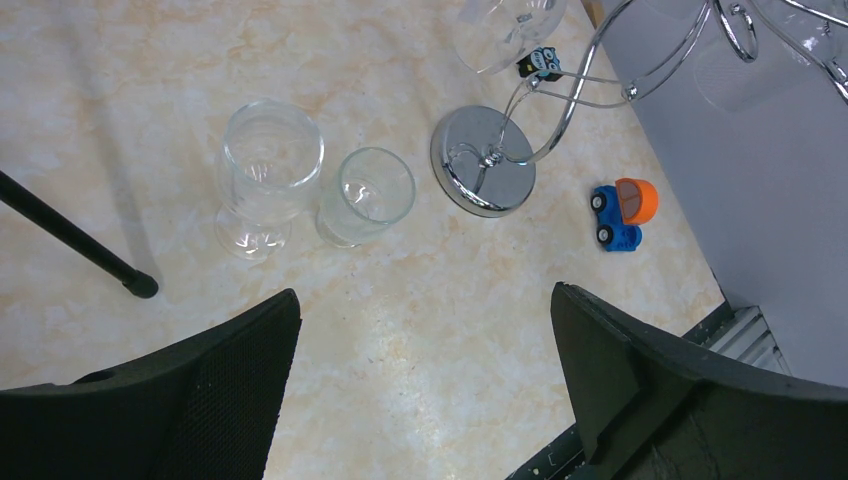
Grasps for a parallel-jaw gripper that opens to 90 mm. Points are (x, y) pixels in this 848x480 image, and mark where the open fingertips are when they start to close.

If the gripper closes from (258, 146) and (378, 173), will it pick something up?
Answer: No

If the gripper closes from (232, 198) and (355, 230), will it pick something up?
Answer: No

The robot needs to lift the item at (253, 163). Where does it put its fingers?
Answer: [[203, 149], [329, 184]]

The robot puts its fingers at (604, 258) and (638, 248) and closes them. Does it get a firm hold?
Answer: No

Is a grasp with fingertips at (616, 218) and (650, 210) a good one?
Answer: Yes

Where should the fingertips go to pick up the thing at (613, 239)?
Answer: [[618, 172], [646, 229]]

